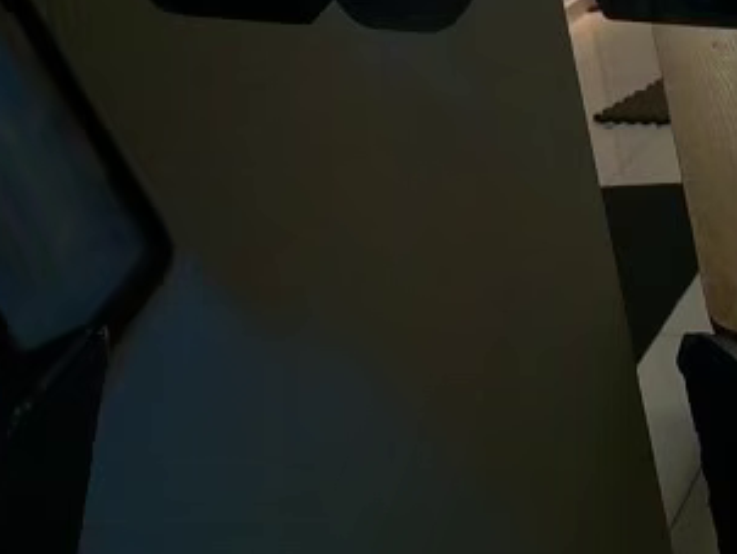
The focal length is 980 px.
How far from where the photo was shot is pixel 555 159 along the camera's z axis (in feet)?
1.342

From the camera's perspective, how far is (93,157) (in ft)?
0.702

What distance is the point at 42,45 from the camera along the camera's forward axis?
20.1 centimetres

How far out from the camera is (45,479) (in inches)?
3.45

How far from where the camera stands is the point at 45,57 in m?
0.201
